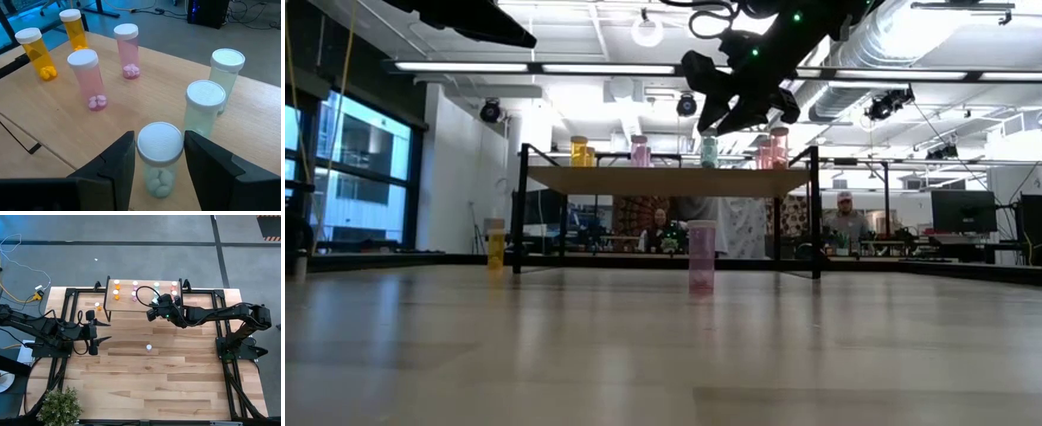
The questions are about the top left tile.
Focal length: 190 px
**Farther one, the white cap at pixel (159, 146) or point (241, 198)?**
white cap at pixel (159, 146)

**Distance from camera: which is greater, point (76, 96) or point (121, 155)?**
point (76, 96)

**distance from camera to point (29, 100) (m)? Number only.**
0.228

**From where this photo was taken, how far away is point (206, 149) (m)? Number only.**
0.078

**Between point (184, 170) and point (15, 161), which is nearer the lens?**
point (184, 170)

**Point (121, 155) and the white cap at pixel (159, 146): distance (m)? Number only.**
0.031

